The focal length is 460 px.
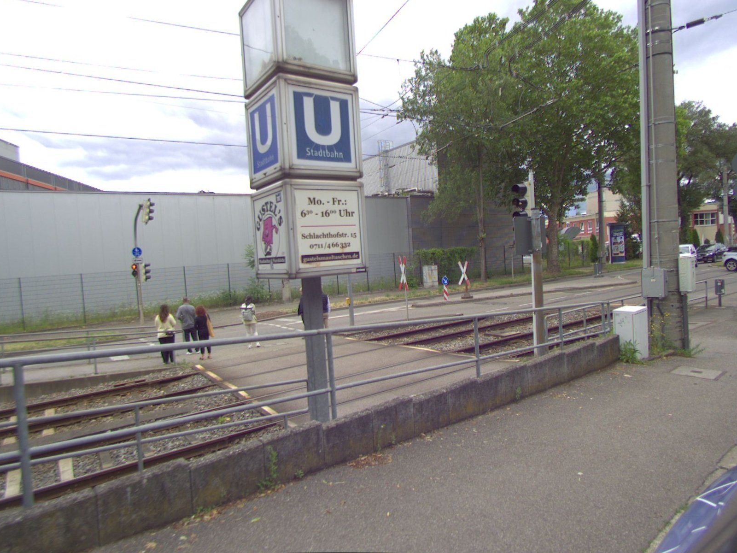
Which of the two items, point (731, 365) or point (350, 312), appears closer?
point (731, 365)

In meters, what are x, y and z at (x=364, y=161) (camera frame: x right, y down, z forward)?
(-0.04, -0.97, 3.99)

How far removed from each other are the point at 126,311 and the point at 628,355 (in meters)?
26.2

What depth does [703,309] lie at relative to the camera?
15033 millimetres

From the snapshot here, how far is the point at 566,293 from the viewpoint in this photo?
23111mm

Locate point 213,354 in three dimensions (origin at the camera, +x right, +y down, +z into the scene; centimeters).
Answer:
(-462, 222, 1336)

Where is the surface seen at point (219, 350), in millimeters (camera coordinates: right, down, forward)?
(-4657, 2223, 14116)

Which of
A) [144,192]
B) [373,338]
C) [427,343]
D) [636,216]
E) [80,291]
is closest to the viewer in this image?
[427,343]

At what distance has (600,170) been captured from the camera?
3929 centimetres

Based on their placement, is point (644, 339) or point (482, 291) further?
point (482, 291)

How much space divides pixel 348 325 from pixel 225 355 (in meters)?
4.98

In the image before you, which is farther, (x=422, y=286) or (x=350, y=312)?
(x=422, y=286)

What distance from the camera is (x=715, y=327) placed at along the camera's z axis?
11.7 metres

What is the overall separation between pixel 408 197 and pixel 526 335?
1021 inches

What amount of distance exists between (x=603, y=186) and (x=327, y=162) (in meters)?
46.1

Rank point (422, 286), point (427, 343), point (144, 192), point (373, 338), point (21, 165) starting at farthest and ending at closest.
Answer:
1. point (21, 165)
2. point (422, 286)
3. point (144, 192)
4. point (373, 338)
5. point (427, 343)

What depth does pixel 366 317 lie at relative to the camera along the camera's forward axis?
1976cm

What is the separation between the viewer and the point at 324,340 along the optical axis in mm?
14141

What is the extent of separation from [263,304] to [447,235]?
19523 millimetres

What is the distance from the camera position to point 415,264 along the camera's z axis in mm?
38490

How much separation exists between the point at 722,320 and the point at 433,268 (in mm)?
22758

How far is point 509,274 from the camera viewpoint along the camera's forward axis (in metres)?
40.3

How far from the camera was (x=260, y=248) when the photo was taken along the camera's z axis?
4.15 m
